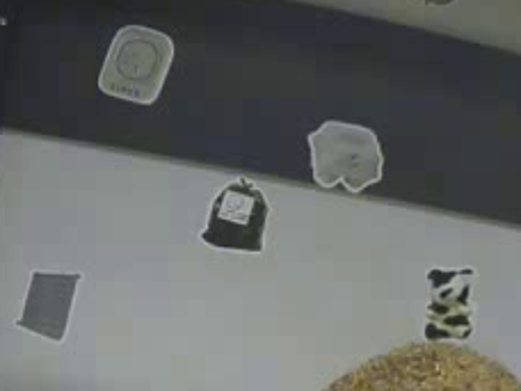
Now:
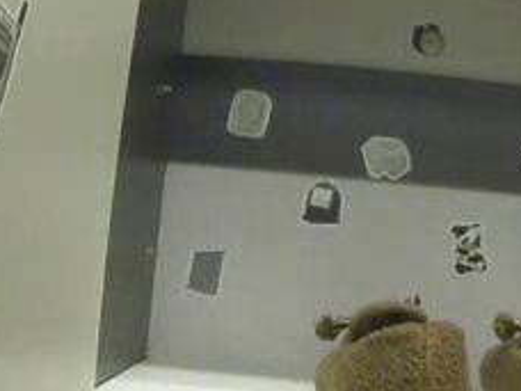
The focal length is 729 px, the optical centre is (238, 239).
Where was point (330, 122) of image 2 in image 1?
[264, 91]
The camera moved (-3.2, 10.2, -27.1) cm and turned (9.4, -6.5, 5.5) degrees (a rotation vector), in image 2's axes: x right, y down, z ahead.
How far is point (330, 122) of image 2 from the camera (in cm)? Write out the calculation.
Same point in image 1: (264, 91)
Lens distortion: too large to triangulate
Depth ≈ 74.0 cm
